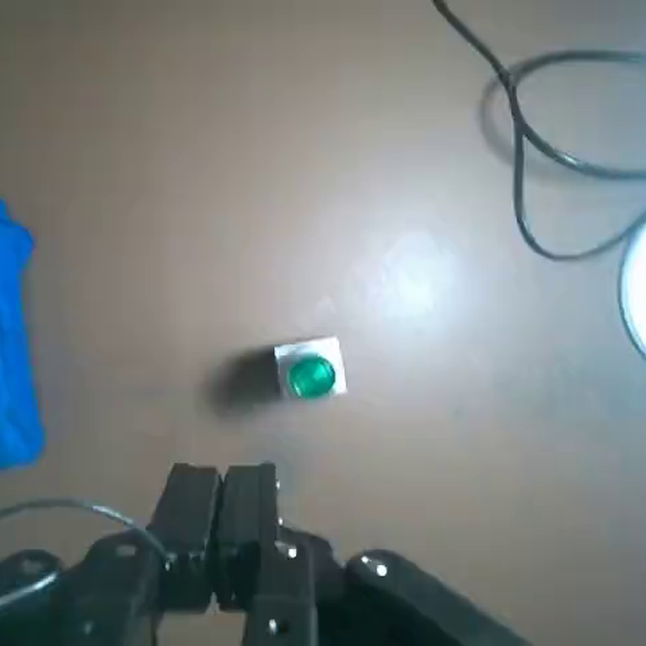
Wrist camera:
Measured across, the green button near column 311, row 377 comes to 0.9 inches.
